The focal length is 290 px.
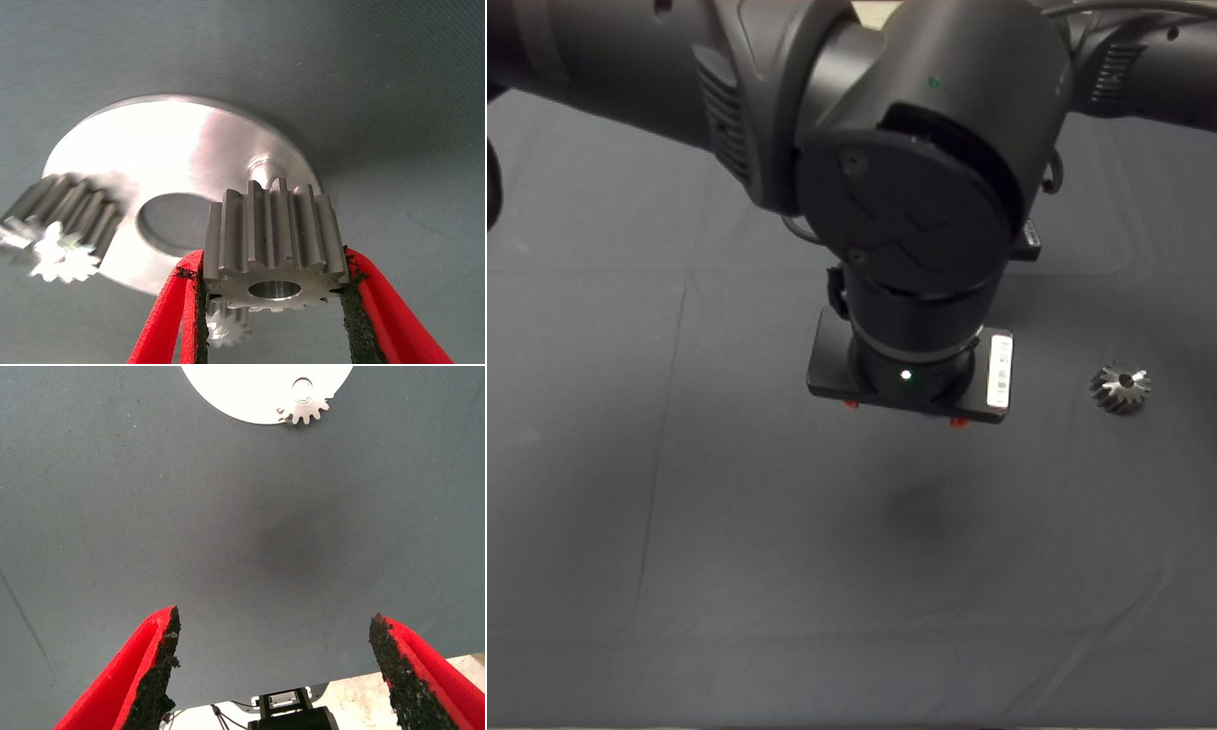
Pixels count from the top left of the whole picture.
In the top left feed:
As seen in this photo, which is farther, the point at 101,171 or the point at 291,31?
the point at 101,171

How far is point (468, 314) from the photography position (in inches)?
8.03

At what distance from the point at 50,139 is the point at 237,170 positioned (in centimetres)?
8.0

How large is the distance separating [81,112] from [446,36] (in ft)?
0.455

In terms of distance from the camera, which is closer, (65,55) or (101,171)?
(65,55)

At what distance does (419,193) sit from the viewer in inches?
5.53

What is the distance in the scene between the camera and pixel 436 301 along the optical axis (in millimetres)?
196

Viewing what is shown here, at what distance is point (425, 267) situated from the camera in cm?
17.4

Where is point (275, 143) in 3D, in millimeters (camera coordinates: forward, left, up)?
(118, -11, 14)

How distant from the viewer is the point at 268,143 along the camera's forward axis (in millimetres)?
118

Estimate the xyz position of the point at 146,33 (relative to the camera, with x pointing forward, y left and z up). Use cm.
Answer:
(9.9, 3.5, 5.0)

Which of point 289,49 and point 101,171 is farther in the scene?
point 101,171

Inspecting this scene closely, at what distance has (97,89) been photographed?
0.110 m

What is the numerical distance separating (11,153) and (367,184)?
0.162 m

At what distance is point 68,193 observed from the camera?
0.123 m

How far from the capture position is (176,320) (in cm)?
6.9

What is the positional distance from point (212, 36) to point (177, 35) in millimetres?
12
